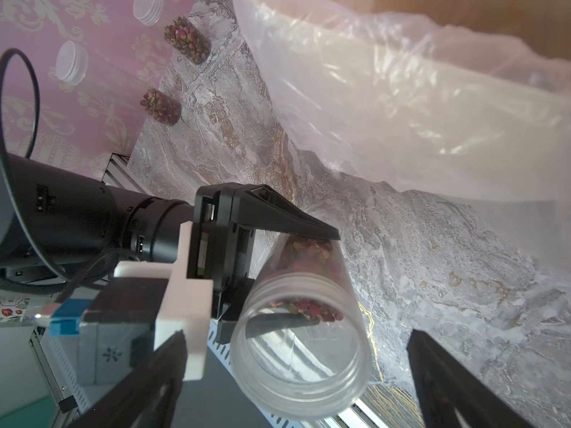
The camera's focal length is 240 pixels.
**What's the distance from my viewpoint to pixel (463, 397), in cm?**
6.5 centimeters

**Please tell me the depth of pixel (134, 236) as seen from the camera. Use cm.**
18.6 centimeters

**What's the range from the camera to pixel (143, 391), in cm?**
7.2 centimeters

